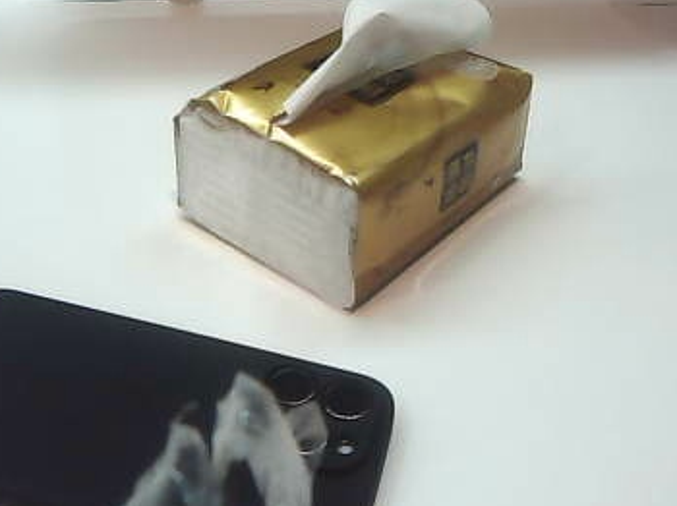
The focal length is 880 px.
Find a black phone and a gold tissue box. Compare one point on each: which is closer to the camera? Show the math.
Black phone: at (80, 420), depth ≈ 27.8 cm
Gold tissue box: at (356, 163), depth ≈ 32.2 cm
Comparison: 27.8 < 32.2
Closer to the camera: black phone
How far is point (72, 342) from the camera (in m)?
0.307
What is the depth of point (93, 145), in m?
0.442
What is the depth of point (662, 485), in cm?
27.5
